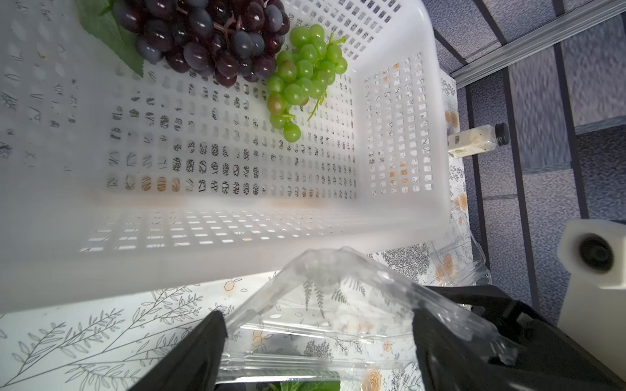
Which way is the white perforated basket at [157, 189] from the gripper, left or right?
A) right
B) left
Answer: B
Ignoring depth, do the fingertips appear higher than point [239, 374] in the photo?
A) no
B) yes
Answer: B
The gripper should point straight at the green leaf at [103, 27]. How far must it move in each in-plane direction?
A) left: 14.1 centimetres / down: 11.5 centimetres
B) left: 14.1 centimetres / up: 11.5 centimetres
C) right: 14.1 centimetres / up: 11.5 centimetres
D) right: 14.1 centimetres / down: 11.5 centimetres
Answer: B
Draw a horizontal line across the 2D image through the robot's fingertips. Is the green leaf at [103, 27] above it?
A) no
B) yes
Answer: B
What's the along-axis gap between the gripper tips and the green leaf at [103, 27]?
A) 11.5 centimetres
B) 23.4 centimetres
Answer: A
